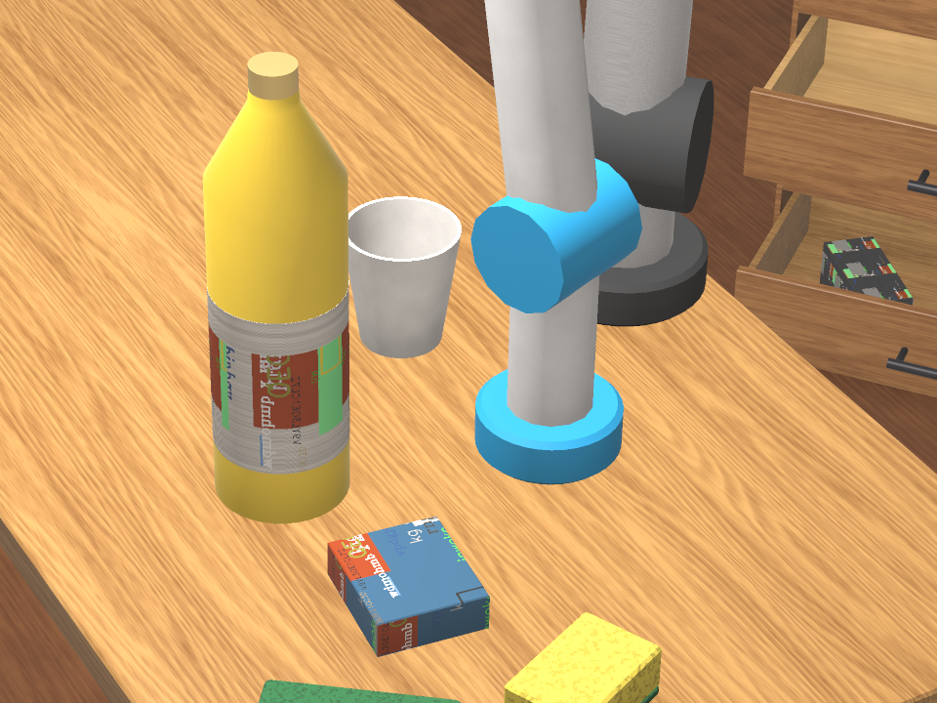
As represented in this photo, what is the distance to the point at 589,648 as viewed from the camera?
172.1cm

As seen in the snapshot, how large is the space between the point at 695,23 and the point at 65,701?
1477mm

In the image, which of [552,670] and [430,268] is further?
[430,268]

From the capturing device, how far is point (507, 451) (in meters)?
1.901

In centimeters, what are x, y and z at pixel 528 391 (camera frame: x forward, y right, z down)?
(189.3, 3.9, 2.6)

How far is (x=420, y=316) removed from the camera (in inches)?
78.81

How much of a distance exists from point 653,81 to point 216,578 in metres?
0.458

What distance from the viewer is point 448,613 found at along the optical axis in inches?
69.67

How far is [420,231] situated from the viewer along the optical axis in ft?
6.683

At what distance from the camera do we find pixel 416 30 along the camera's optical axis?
2.409 m

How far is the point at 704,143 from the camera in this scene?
2.045 m

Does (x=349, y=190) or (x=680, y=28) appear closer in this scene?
(x=680, y=28)

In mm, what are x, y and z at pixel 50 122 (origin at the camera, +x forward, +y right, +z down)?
(2277, -326, -178)

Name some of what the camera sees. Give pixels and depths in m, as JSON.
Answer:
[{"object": "box", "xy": [408, 586], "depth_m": 1.781}, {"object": "bottle", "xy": [278, 305], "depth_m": 1.775}]

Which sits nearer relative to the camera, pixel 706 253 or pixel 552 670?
pixel 552 670

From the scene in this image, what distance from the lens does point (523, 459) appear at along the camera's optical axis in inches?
74.70

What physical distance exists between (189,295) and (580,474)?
346 millimetres

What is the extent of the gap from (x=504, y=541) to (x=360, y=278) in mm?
234
